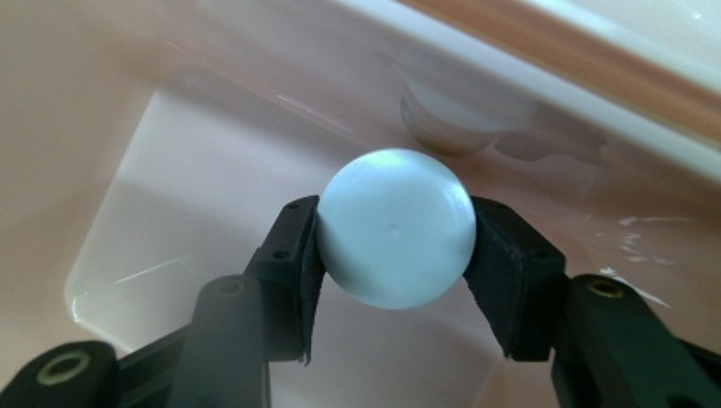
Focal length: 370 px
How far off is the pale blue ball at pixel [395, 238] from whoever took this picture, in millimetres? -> The depth is 81 millimeters.
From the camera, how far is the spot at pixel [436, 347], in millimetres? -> I'd say 172 millimeters.
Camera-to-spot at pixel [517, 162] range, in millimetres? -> Approximately 160 millimeters.
